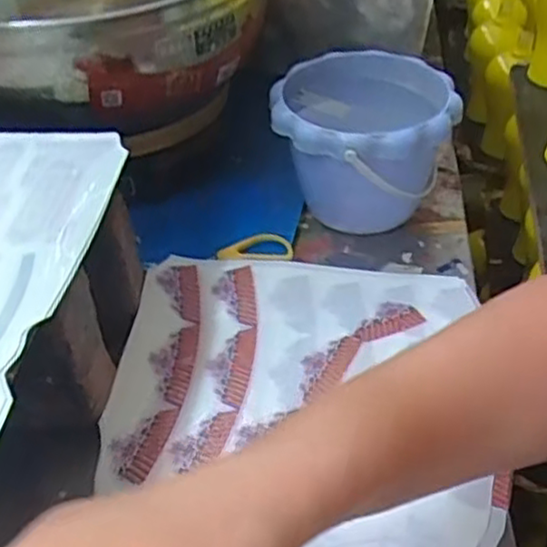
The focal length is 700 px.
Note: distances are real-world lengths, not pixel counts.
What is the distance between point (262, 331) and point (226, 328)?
2.9 centimetres

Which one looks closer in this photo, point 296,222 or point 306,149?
point 306,149

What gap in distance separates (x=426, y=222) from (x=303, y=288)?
150 mm

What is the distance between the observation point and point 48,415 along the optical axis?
475 mm

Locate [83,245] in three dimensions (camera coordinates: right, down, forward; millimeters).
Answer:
(-112, -15, 435)

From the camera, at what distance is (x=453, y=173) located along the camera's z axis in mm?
713

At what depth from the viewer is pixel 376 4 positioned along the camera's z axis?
31.08 inches

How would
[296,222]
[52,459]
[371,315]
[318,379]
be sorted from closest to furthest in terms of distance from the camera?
[52,459] → [318,379] → [371,315] → [296,222]

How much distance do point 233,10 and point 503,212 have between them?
79.3cm

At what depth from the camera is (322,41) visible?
856mm

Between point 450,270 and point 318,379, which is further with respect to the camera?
point 450,270

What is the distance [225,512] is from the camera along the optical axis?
0.710 feet

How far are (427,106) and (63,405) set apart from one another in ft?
1.33

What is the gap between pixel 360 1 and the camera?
0.79 metres

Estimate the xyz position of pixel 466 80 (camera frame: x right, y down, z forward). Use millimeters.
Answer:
(526, -518, 1921)

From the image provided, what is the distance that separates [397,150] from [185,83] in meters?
0.17

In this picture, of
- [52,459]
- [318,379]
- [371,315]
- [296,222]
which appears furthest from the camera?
[296,222]

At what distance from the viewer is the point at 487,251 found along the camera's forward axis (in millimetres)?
1292

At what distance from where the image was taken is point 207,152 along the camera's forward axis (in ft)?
2.28

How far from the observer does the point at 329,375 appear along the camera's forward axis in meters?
0.52

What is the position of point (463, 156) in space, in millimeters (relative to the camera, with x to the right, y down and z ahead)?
(362, -221, 1335)

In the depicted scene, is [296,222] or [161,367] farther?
[296,222]

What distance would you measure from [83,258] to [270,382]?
0.16 m
